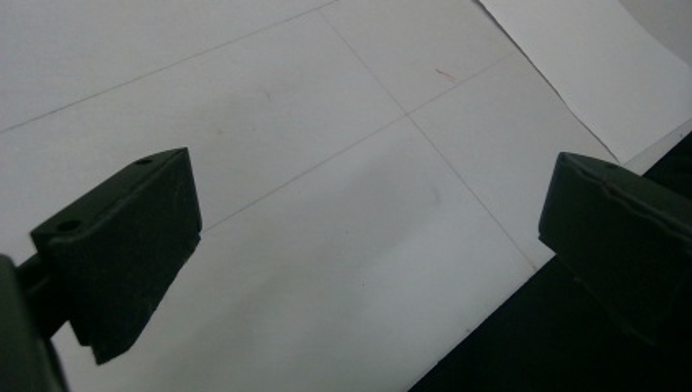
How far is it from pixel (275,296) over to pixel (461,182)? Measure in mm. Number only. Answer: 113
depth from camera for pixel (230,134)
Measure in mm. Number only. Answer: 182
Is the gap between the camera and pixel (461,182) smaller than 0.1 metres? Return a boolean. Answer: false
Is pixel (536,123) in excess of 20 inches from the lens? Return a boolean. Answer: false
